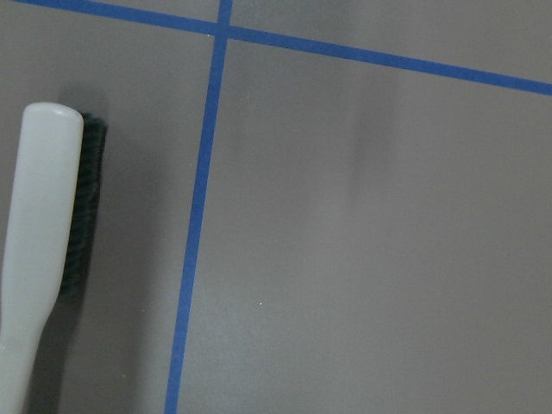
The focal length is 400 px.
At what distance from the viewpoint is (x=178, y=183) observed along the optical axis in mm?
320

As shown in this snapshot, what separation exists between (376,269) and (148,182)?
202 mm

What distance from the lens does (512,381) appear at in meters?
0.359

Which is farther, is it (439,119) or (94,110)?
(439,119)

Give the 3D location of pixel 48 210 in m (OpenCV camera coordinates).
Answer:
(-0.149, 0.003, 0.260)

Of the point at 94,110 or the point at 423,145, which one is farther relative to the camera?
the point at 423,145

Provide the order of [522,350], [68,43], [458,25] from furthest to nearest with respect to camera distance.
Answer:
[522,350] > [458,25] > [68,43]

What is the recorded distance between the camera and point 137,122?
1.031 feet

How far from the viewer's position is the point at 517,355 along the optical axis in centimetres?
35.8

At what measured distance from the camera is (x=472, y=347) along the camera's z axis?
353 mm

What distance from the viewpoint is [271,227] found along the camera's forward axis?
330mm

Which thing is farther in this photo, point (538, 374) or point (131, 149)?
point (538, 374)

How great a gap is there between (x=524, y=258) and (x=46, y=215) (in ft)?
1.259

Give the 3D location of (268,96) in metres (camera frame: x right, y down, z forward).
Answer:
(-0.007, -0.089, 0.323)

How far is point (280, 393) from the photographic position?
339 mm

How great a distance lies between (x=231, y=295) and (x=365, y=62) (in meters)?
0.222

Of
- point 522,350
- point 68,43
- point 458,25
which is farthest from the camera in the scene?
point 522,350

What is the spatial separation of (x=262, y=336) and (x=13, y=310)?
18.1 cm

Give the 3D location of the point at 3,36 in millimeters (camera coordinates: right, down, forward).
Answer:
(-208, -129, 301)

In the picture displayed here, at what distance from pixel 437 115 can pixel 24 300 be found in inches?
13.35

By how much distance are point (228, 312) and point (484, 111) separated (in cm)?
27.5

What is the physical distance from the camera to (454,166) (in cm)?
34.1

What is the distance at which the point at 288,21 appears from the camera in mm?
320
